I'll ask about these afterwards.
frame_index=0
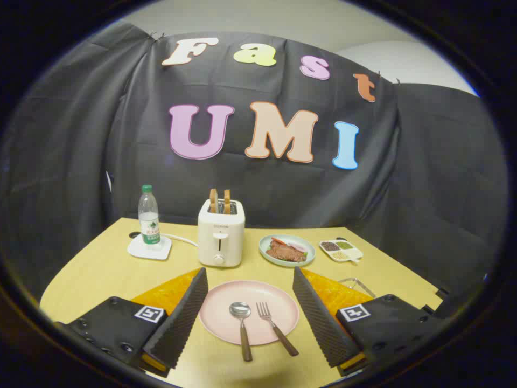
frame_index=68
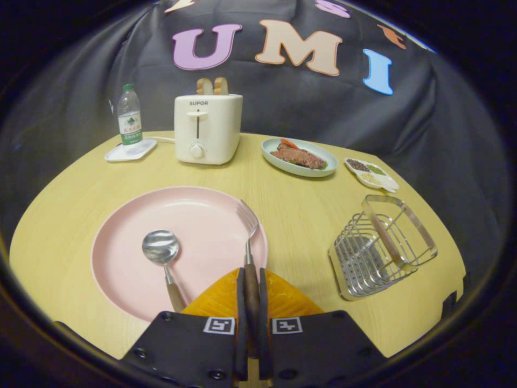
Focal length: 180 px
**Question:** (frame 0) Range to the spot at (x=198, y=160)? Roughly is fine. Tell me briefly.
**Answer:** It's 79 cm away.

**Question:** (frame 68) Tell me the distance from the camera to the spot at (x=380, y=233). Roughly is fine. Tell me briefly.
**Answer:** The spot at (x=380, y=233) sits about 12 cm away.

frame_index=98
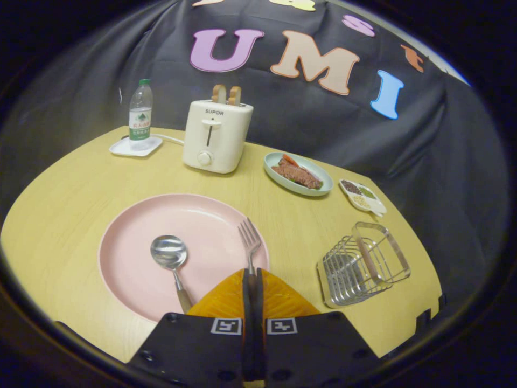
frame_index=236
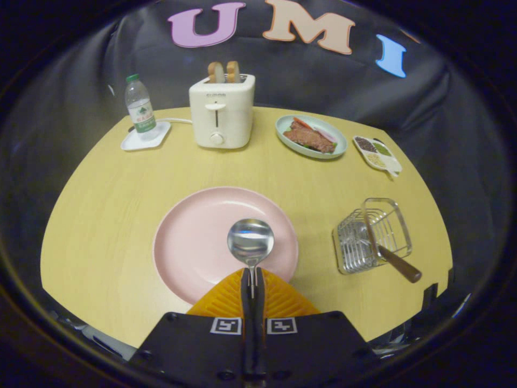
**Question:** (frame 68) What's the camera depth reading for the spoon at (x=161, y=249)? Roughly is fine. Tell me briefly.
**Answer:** About 16 cm.

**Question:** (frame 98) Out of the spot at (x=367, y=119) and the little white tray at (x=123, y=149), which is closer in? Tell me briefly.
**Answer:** That would be the little white tray at (x=123, y=149).

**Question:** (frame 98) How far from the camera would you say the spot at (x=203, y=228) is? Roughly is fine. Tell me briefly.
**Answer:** That's 23 cm.

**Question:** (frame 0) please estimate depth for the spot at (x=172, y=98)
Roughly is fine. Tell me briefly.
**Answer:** The depth is 68 cm.

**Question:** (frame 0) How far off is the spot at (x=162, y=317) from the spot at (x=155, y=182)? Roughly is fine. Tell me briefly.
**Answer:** Straight line: 83 cm.

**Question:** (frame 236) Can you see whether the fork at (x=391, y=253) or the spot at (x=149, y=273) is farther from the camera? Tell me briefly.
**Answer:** The spot at (x=149, y=273), by depth.

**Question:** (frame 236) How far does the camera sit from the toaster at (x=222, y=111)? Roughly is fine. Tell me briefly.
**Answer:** 29 cm or so.

